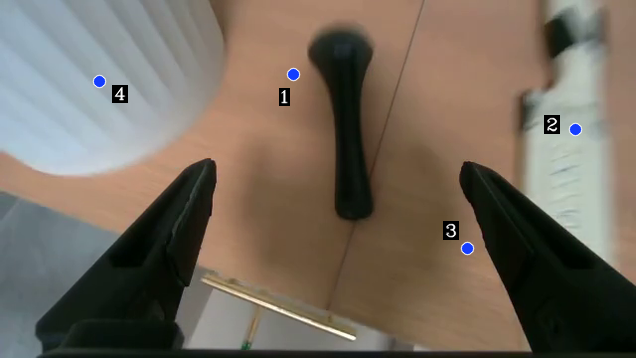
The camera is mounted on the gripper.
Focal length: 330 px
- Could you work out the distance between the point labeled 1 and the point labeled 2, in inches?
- 7.0 inches.
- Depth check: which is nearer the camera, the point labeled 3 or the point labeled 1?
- The point labeled 3.
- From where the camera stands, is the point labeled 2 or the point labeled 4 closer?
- The point labeled 4.
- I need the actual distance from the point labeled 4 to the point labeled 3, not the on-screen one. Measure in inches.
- 7.8 inches.
